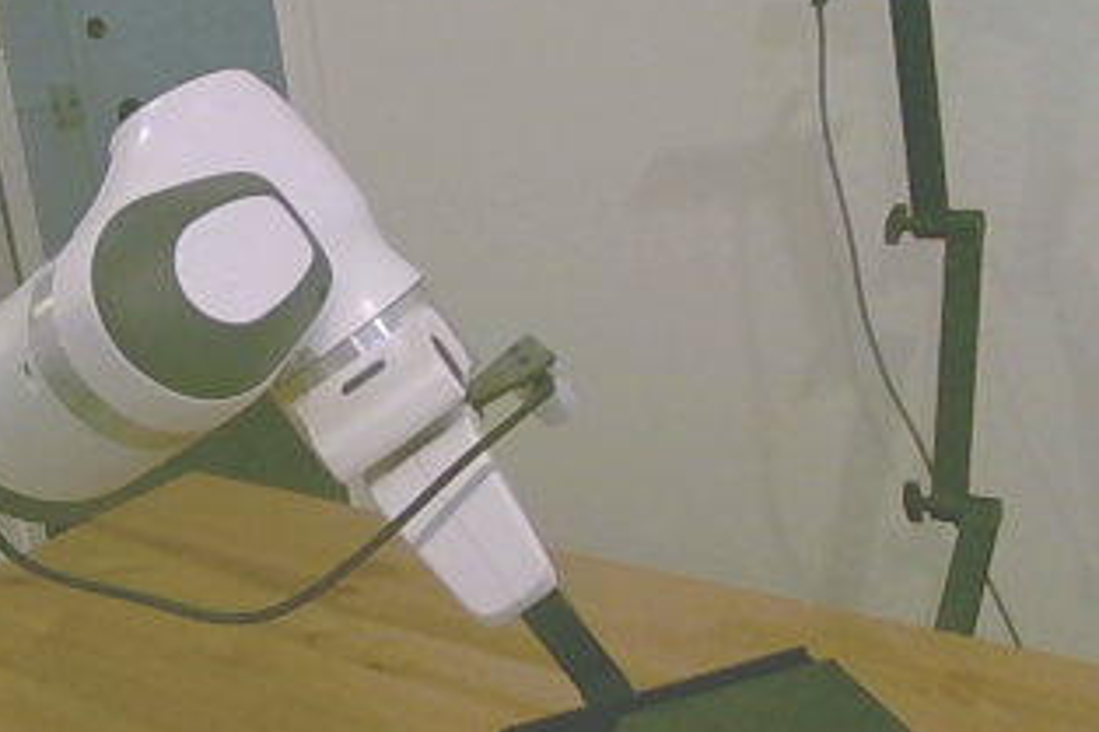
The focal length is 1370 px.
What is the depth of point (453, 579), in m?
0.54
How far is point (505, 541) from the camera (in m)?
0.54
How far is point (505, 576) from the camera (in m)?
0.54
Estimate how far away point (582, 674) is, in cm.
63.0
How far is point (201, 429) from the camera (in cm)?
53.4
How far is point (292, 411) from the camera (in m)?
0.60
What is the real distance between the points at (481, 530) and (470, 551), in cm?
0.9
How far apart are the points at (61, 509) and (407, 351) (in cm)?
16.5
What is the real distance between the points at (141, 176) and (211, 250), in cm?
5.5
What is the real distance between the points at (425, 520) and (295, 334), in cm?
8.9
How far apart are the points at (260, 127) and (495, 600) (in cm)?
22.0
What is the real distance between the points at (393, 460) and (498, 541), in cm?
5.3
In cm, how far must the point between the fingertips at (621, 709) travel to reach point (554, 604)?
6.9
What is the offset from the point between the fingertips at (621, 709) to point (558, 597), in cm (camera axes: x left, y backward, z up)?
3.2, 2.5, 5.8
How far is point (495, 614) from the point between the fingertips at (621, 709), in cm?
14.1
